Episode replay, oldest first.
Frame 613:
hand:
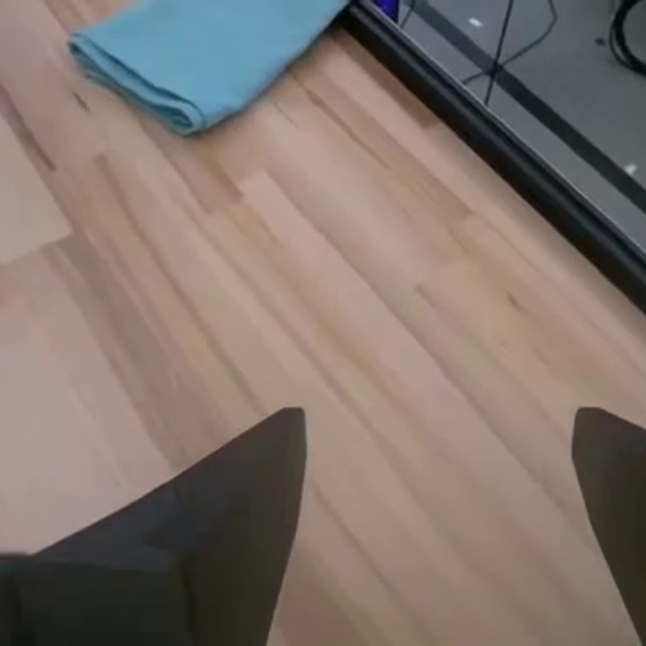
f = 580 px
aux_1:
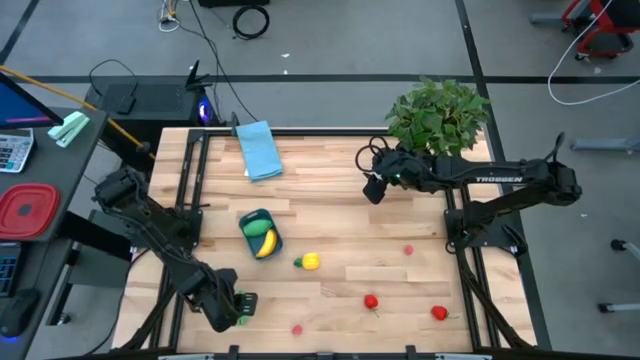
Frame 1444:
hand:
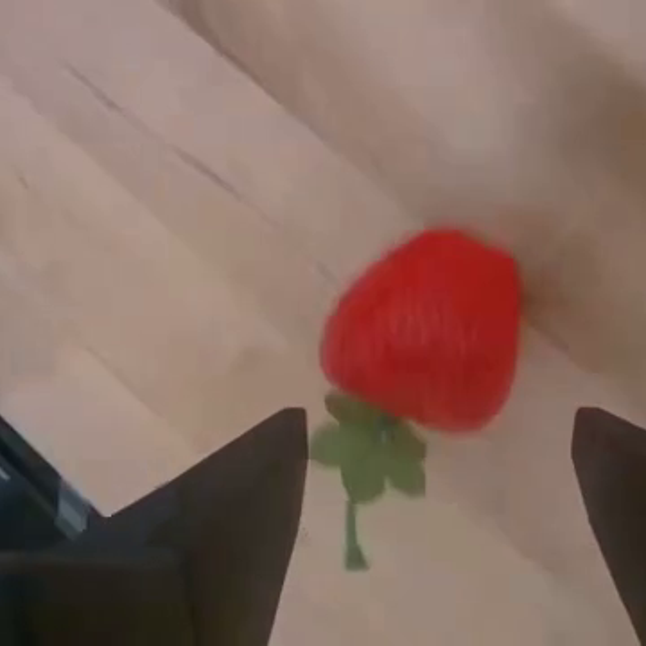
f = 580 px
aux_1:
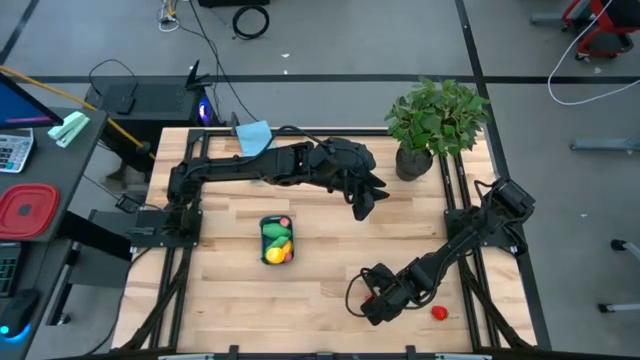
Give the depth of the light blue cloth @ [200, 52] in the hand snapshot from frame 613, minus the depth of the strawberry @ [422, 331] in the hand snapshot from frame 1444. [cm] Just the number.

29.7

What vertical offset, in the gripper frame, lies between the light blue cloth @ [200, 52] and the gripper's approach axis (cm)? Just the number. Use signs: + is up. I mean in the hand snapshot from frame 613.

9.4

